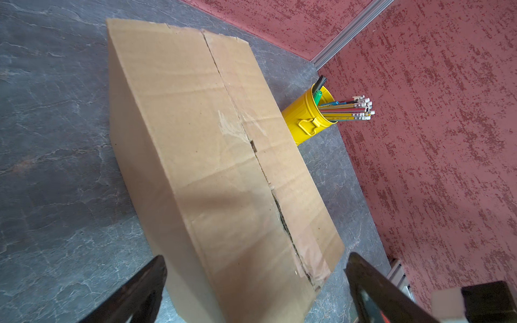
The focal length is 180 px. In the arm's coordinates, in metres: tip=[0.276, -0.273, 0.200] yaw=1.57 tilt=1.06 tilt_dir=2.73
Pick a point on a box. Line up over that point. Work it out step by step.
Box: pixel (236, 221)
Spot straight below the gripper: (231, 264)
Offset right in the picture ≈ 0.001 m
Offset up in the picture ≈ 0.024 m
Picture right, in the arm's axes = (cos(yaw), sin(yaw)) = (cos(1.57), sin(1.57)) = (0.001, 1.000)
Picture up, in the arm's axes = (-sin(yaw), cos(yaw)) = (-1.000, 0.001)
Move = offset right × picture right + offset up × picture up = 0.001 × (0.001, 1.000) + 0.024 × (-1.000, 0.001) = (-0.024, 0.001) m
Goal = tip + move = (0.276, -0.273) + (-0.024, 0.001) = (0.252, -0.272) m
Length of the move = √((-0.024)² + 0.001²) = 0.024 m
Lined up before moving (within 0.02 m)? 0.024 ≥ 0.02, so no
